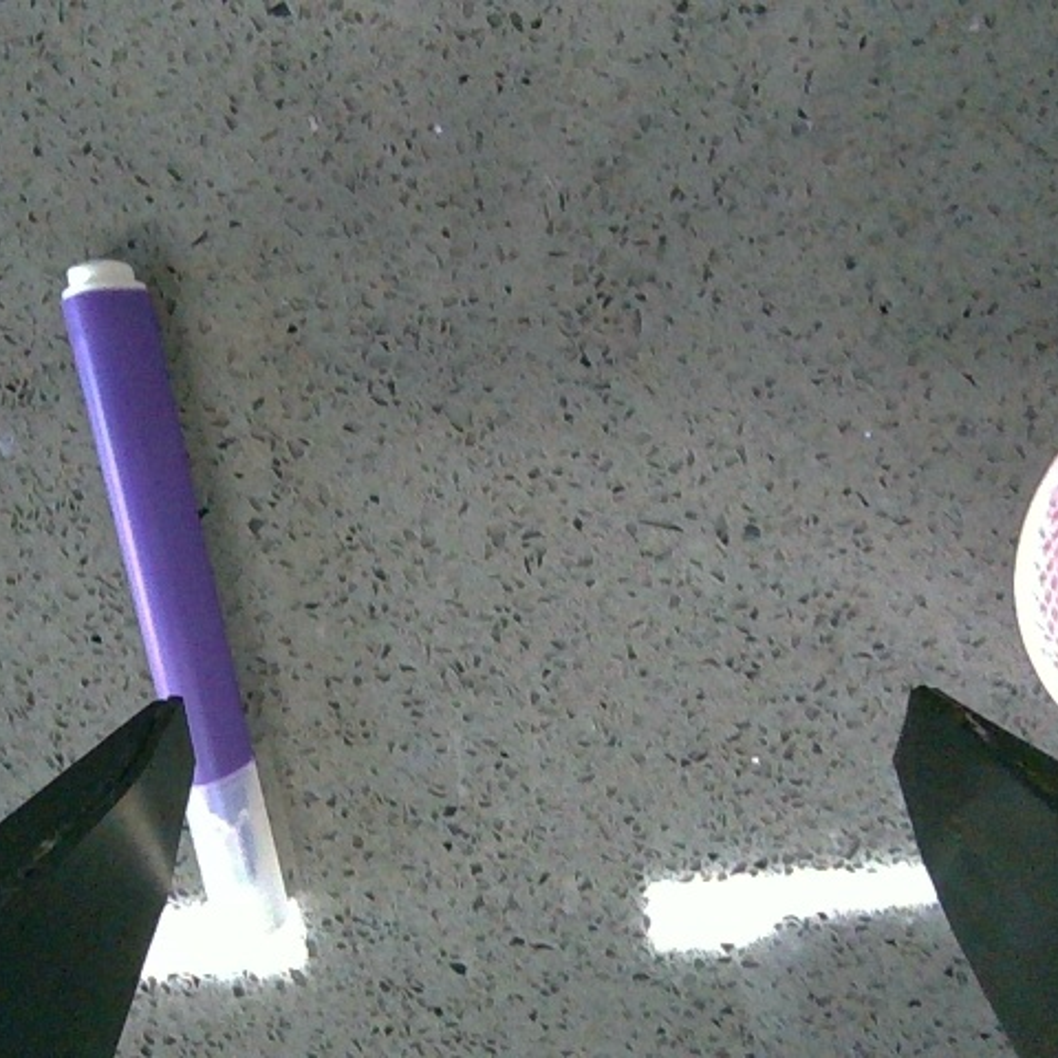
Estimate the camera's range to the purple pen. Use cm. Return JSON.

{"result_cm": 16.3}

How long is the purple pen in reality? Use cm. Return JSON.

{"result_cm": 13.1}

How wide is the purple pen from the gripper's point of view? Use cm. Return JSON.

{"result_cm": 1.5}

